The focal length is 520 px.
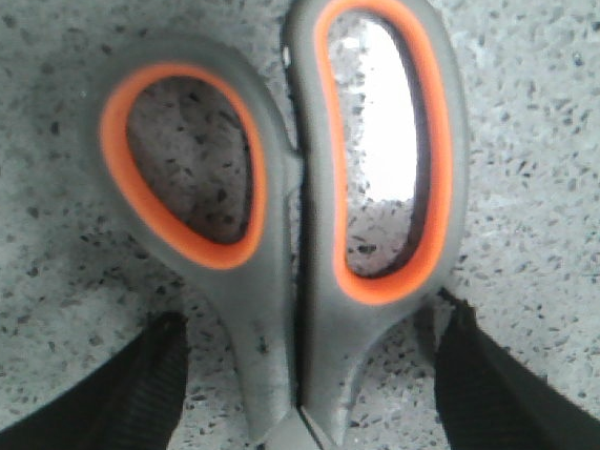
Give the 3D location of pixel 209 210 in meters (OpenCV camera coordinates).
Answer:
(-0.021, -0.003, 0.119)

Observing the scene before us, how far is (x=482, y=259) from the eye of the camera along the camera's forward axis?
0.404 feet

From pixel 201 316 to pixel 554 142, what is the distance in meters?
0.09

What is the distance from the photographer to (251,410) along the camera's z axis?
12.2 centimetres

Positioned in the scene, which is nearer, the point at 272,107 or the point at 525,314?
the point at 272,107

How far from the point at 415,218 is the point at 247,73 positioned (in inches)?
1.96

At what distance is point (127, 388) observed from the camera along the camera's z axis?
0.275 ft

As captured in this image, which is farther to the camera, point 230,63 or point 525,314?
point 525,314

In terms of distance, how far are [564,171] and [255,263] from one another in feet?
0.24

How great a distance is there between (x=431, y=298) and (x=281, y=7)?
0.234ft

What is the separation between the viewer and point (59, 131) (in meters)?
0.11

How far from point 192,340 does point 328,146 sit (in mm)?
57

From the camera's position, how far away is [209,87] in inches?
4.36

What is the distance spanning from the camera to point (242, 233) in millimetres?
120

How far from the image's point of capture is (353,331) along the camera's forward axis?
0.12m

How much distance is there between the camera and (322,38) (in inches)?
4.08

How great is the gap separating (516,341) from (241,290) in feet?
0.23

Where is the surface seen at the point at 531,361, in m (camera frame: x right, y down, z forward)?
(0.058, 0.034, 0.131)

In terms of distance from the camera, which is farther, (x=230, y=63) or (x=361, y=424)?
(x=361, y=424)

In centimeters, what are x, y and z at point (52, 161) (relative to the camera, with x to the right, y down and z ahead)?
(-5.4, -1.4, 11.5)

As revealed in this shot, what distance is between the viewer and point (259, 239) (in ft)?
0.36
